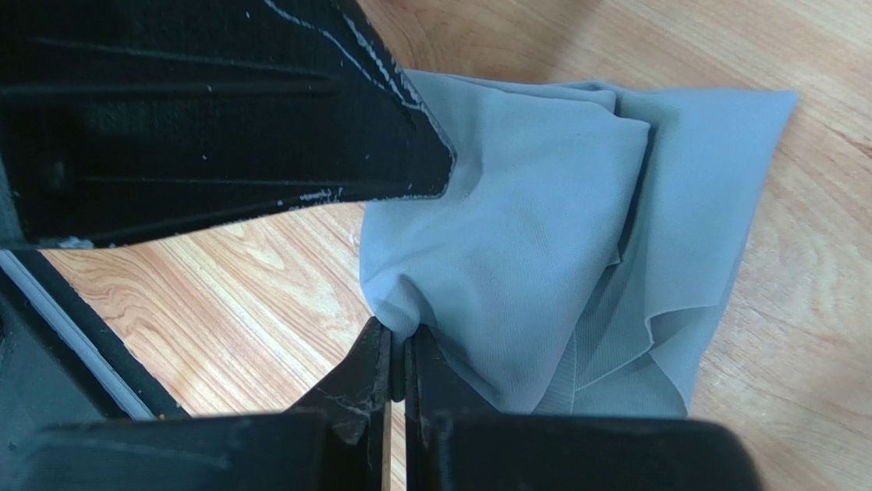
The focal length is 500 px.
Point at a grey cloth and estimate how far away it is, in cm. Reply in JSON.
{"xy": [562, 268], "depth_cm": 12.2}
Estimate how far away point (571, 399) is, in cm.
13.9
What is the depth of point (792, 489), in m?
0.121
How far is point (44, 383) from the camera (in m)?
0.241
